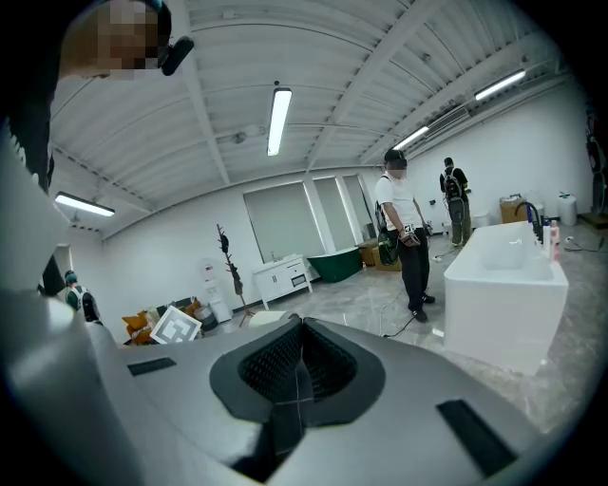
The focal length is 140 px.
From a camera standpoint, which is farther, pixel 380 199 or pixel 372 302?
pixel 372 302

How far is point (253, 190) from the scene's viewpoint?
122.10 inches

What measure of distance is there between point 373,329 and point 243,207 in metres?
3.22

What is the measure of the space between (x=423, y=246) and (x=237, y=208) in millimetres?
3332

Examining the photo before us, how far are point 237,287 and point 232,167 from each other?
2328 mm

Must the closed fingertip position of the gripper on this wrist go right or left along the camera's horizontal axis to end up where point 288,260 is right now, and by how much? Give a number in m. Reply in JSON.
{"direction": "left", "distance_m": 0.299}

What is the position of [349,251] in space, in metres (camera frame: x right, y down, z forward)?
(1.009, 0.106, 3.125)

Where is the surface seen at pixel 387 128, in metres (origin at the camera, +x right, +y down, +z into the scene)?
(1.892, -2.692, 2.444)

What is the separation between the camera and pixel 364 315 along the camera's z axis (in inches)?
60.08

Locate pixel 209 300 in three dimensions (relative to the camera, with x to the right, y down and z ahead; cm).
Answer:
(-183.9, 105.2, 239.3)

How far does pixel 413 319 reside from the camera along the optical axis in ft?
3.69

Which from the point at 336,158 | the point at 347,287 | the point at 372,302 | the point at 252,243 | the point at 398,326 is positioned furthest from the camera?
the point at 336,158

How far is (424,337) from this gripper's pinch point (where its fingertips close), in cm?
145.7

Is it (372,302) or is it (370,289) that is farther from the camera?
(370,289)

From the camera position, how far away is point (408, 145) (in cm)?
317.1

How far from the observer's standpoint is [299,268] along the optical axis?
281.8 cm

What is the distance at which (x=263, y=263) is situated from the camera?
3.10 m

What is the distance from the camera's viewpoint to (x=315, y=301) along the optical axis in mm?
2333

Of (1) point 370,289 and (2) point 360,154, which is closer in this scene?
(1) point 370,289

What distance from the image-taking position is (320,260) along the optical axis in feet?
9.43

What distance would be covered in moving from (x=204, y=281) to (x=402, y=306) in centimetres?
327.4

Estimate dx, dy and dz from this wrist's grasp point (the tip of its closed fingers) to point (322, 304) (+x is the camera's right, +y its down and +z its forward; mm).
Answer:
(299, 868, 2066)

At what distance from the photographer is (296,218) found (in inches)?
135.87

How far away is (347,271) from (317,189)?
2.24 meters

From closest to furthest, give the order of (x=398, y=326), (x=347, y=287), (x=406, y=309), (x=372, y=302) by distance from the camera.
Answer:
(x=398, y=326) < (x=406, y=309) < (x=372, y=302) < (x=347, y=287)

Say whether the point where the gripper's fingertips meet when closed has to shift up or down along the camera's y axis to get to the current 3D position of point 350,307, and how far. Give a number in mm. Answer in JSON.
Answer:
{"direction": "down", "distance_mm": 779}

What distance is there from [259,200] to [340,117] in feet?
7.71
